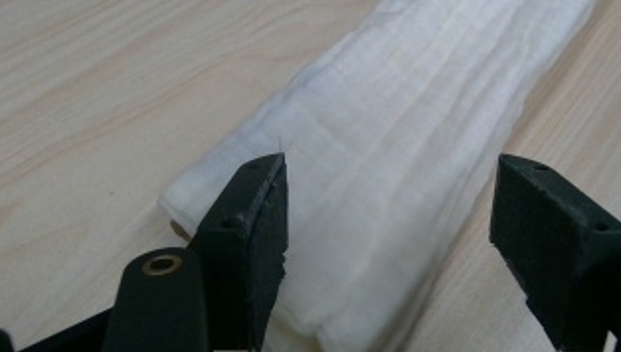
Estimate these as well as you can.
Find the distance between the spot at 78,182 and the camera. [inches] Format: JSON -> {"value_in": 5.8}
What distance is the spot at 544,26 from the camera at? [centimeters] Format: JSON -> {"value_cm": 16.7}
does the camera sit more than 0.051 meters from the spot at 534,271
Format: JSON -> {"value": true}
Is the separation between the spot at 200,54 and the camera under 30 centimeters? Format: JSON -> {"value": true}
